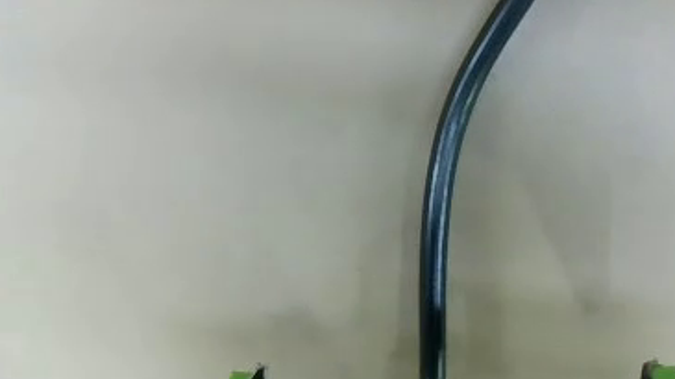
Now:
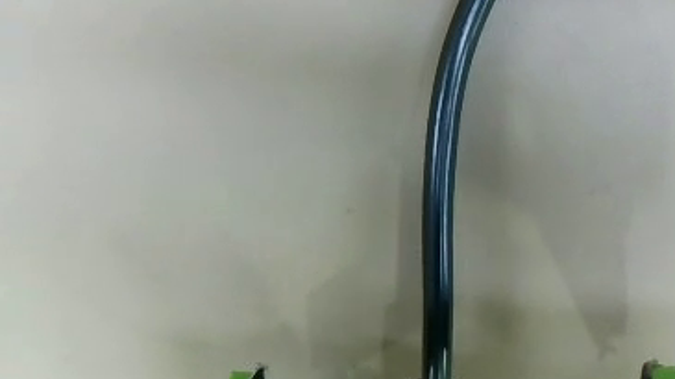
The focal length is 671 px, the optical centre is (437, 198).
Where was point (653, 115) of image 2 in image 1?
[640, 146]
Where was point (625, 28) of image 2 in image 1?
[616, 65]
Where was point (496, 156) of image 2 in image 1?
[493, 179]
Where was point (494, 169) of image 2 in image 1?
[491, 191]
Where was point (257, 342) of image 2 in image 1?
[265, 346]
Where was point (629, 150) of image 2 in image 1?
[617, 178]
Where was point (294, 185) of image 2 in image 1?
[306, 200]
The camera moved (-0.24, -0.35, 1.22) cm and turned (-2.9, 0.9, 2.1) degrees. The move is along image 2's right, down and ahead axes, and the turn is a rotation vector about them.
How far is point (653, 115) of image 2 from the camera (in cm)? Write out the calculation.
Match in image 1: (640, 146)
Lens distortion: too large to triangulate
Depth by eye: about 14.2 cm
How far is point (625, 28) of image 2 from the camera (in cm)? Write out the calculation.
Match in image 1: (616, 65)
Lens distortion: too large to triangulate
Depth by eye: about 13.6 cm
